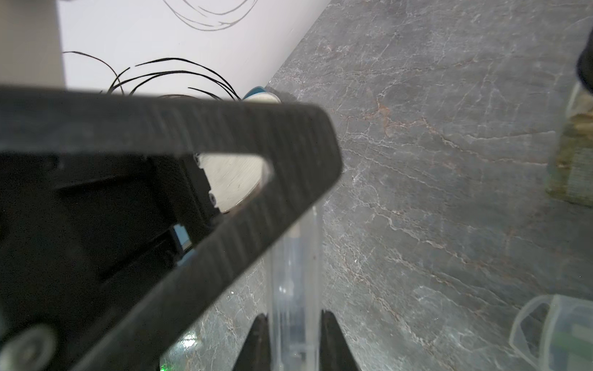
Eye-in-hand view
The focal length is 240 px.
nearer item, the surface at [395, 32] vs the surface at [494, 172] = surface at [494, 172]
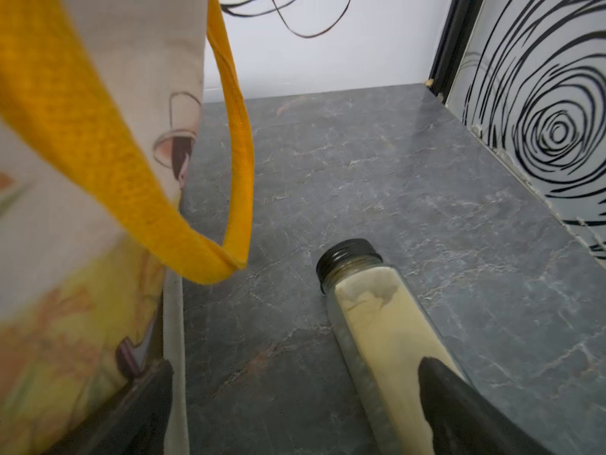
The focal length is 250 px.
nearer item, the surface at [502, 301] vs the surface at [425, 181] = surface at [502, 301]
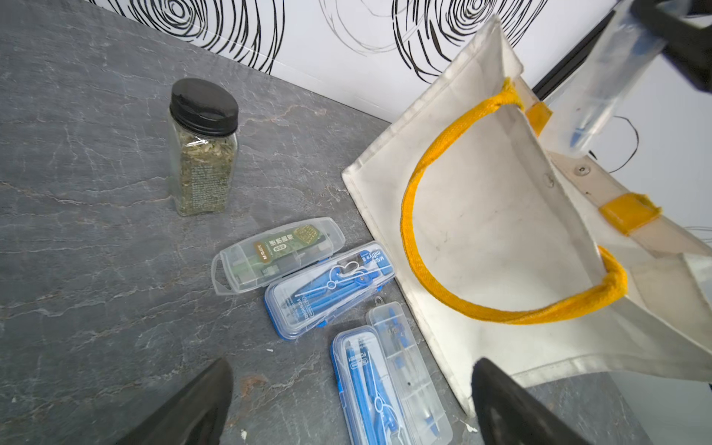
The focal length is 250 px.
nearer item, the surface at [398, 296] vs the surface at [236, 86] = surface at [398, 296]
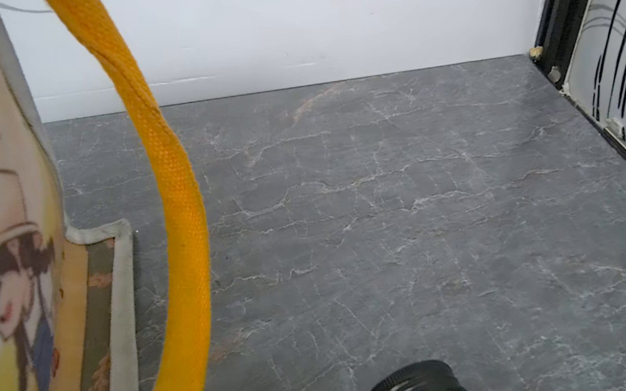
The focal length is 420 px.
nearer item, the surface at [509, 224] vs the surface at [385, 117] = surface at [509, 224]
